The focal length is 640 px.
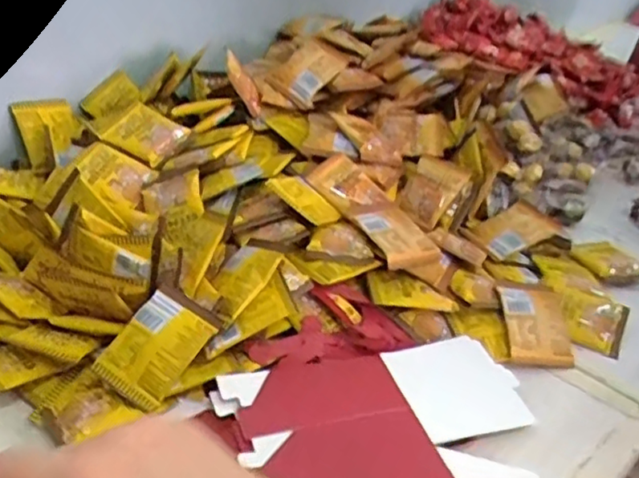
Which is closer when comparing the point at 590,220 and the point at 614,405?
the point at 614,405

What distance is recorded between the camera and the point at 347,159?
75.0cm

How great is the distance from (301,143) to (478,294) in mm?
281

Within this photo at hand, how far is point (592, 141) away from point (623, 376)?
0.54 metres

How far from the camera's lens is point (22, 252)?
2.152 feet

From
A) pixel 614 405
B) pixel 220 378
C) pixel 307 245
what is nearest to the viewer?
pixel 220 378

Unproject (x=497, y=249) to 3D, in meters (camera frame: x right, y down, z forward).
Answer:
(0.204, 0.012, 0.730)

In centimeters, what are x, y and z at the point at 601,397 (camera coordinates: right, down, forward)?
(26.2, 14.7, 59.0)

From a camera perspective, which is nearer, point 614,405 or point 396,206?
point 614,405

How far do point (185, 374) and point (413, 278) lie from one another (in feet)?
0.83

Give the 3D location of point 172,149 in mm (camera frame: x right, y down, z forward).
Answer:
(-166, -101, 718)

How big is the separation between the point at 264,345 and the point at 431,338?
17.2 centimetres

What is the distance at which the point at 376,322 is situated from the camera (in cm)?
62.8

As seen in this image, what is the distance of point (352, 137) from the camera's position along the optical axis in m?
0.76

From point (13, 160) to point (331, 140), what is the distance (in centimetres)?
39.0

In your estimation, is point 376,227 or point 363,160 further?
point 363,160

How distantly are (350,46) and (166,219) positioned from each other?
15.40 inches

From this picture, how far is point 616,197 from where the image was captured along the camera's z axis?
929 millimetres

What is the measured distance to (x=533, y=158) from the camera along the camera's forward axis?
2.977 ft

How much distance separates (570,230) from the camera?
813mm

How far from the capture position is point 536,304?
641 millimetres

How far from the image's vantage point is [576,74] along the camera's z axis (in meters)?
1.19

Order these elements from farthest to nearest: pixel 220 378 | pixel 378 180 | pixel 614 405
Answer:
pixel 378 180
pixel 614 405
pixel 220 378
